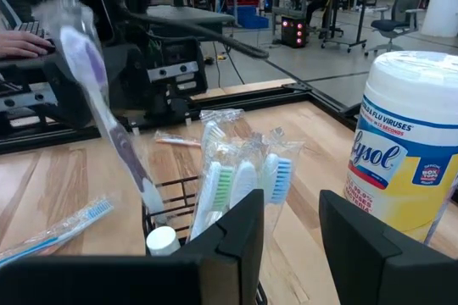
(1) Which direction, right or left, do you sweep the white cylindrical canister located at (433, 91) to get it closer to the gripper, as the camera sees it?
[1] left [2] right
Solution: [1]
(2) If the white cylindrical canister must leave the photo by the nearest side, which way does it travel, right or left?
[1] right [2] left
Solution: [1]
